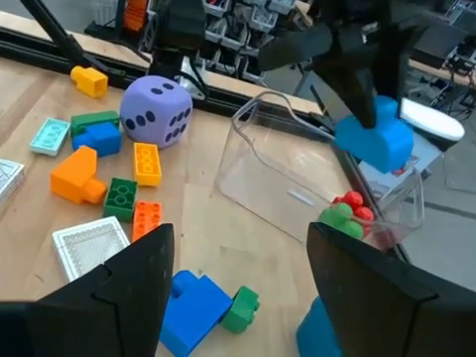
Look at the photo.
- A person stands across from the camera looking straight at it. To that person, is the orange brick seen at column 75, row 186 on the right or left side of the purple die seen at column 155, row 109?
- right
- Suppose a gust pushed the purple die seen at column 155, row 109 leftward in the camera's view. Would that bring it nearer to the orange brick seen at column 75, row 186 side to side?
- yes
